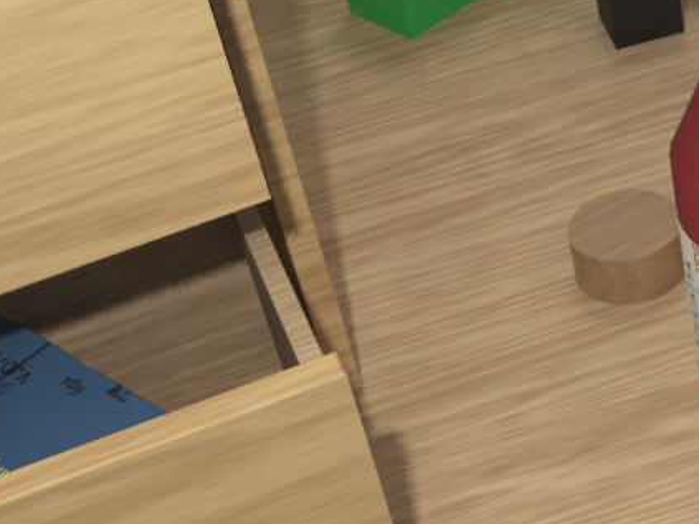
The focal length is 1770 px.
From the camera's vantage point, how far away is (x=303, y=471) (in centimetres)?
54.5

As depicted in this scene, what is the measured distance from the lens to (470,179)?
2.732ft

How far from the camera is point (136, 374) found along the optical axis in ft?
2.352

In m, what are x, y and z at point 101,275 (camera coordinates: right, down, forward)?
(-0.095, 0.005, 0.687)

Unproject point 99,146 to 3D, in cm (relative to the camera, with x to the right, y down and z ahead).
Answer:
(-7.6, -3.5, 55.2)

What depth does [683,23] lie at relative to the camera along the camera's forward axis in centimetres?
88.8

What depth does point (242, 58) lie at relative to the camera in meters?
0.630

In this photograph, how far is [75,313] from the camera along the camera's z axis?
2.273 feet

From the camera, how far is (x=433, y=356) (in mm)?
740

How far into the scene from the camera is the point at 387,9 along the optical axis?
3.104ft

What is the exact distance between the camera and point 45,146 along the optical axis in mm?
547
